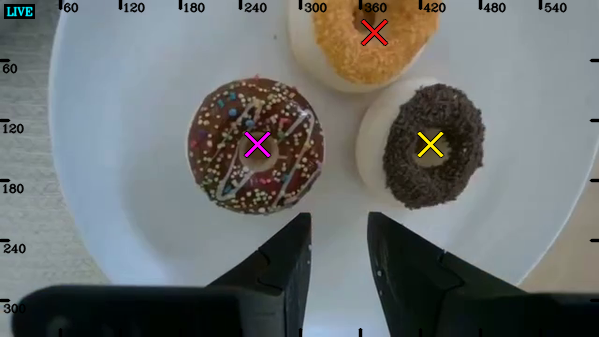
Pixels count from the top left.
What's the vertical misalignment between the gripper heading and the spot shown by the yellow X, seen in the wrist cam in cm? 2.6 up
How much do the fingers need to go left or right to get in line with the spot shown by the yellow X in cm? 3.9 right
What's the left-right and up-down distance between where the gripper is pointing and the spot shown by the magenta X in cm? 2.3 left, then 3.2 up
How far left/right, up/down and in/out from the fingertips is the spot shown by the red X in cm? 1.2 right, then 6.4 up, then 0.5 forward
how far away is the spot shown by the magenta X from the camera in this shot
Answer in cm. 9.2
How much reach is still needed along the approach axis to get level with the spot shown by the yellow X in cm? 1.5
